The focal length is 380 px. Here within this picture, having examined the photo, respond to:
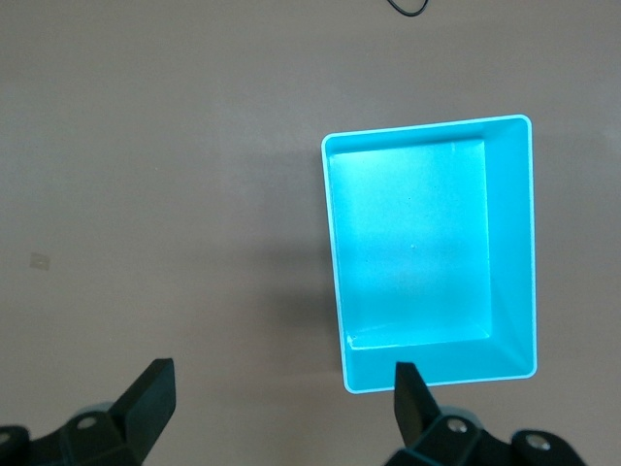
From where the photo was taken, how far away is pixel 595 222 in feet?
1.752

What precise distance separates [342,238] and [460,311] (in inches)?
8.14

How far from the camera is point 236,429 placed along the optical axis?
0.586 m

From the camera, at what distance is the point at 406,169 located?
1.732 ft

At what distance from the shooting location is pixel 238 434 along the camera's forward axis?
0.587m

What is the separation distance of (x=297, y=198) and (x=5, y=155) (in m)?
0.424

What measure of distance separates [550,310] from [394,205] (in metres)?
0.283

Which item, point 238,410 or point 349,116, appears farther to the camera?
point 238,410

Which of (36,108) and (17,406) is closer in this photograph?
(36,108)

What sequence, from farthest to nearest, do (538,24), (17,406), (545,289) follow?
(17,406) > (545,289) > (538,24)

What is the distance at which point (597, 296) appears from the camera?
548 mm

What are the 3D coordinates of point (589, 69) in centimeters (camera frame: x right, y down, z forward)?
(37.7, -22.5, 50.7)

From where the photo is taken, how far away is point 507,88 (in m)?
0.512

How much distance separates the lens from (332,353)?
566 millimetres

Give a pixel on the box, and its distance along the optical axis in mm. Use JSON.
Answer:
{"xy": [432, 254], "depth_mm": 543}

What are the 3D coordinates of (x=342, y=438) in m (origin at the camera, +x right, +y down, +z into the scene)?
(0.046, 0.319, 0.585)

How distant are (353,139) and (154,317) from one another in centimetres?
39.1

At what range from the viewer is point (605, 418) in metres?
0.573
